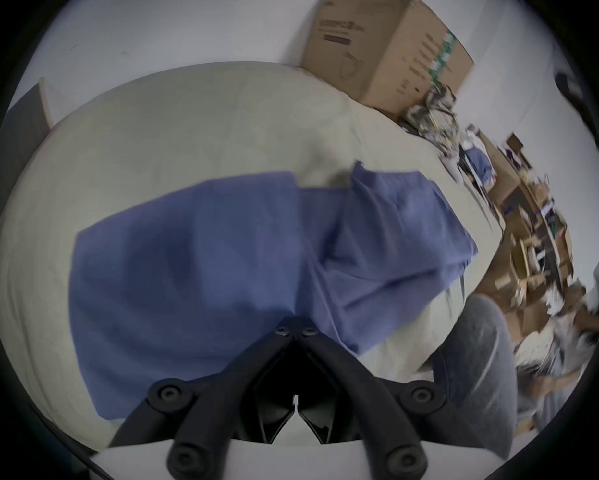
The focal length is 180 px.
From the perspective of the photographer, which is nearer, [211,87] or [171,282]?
[171,282]

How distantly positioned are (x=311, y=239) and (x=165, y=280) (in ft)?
0.418

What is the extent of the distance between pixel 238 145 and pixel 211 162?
0.047m

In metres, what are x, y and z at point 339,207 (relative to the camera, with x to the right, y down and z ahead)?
(0.042, -0.034, 0.189)

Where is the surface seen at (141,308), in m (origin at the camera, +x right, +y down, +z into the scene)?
(-0.122, 0.053, 0.100)

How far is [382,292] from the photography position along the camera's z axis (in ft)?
0.512

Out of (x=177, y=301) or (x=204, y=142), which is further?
(x=204, y=142)

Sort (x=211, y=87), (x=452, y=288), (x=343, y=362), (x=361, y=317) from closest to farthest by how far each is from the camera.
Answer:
1. (x=343, y=362)
2. (x=361, y=317)
3. (x=452, y=288)
4. (x=211, y=87)

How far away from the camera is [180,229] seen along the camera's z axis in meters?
0.132

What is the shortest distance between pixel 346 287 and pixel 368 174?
0.145 metres

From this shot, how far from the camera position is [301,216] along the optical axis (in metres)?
0.173

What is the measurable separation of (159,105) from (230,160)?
28.1 cm

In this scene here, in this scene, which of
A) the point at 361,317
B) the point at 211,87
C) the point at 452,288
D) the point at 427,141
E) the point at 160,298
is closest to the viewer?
the point at 160,298

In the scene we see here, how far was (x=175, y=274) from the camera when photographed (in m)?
0.119

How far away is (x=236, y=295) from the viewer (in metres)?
0.123

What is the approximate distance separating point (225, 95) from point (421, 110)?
70.5 centimetres

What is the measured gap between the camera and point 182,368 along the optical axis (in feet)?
0.306

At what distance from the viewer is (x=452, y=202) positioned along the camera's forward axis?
307 millimetres

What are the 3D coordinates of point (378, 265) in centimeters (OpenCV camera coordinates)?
(7.3, 2.4, 15.9)

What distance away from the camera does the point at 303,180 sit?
203mm

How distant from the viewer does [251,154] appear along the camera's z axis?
20.5cm

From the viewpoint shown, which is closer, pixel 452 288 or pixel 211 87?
pixel 452 288

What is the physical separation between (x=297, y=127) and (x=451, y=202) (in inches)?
13.73
